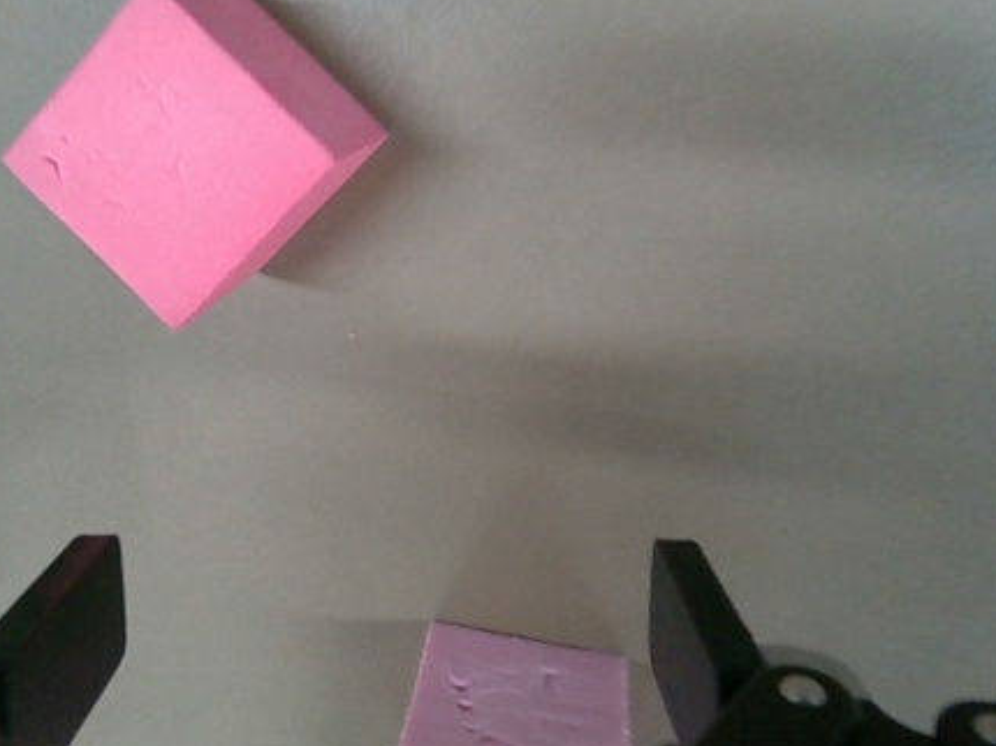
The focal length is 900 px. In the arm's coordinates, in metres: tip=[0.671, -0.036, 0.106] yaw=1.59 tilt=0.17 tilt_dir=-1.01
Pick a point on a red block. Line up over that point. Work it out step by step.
Red block: pixel (198, 144)
Where the gripper would land: (463, 391)
Gap right in the picture ≈ -0.052 m
Gap up in the picture ≈ 0.079 m
Picture right, in the arm's axes = (cos(yaw), sin(yaw)) = (cos(1.59), sin(1.59)) = (-0.019, 1.000)
Picture up, in the arm's axes = (-sin(yaw), cos(yaw)) = (-1.000, -0.019)
Move = gap right × picture right + gap up × picture up = -0.052 × (-0.019, 1.000) + 0.079 × (-1.000, -0.019) = (-0.078, -0.054) m
Goal = tip + move = (0.671, -0.036) + (-0.078, -0.054) = (0.593, -0.090) m
Length of the move = √((-0.078)² + (-0.054)²) = 0.095 m
Lined up to begin with (within 0.02 m)? 0.095 ≥ 0.02, so no
